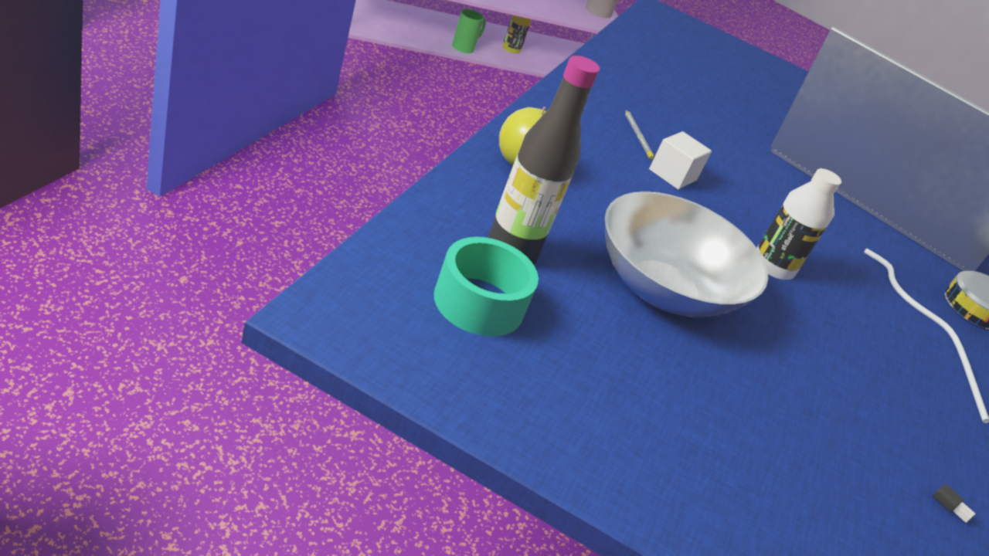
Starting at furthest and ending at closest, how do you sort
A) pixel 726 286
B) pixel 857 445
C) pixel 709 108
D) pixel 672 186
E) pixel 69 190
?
pixel 69 190, pixel 709 108, pixel 672 186, pixel 726 286, pixel 857 445

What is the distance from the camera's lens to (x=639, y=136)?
1.304m

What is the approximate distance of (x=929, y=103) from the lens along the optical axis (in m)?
1.216

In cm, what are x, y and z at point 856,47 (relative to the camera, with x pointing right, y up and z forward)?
(48.6, 31.0, 124.5)

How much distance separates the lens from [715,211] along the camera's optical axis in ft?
3.993

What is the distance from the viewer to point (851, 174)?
133.3 cm

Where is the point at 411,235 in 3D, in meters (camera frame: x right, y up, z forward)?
(-0.088, 0.045, 0.984)

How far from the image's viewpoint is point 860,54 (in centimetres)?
124.6

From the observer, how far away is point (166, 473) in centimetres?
141.2

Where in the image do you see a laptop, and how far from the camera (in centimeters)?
(895, 147), 127.3 centimeters

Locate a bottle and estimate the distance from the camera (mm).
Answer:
(545,164), 914 mm

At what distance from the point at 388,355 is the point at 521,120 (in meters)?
0.395

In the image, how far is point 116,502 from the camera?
1.351 metres

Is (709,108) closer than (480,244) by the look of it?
No

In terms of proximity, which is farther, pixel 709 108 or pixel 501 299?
pixel 709 108

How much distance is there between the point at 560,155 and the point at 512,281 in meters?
0.136

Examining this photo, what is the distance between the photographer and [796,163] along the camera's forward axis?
1.382 meters

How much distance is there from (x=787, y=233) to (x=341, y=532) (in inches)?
31.51

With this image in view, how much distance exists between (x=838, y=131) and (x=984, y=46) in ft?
9.625
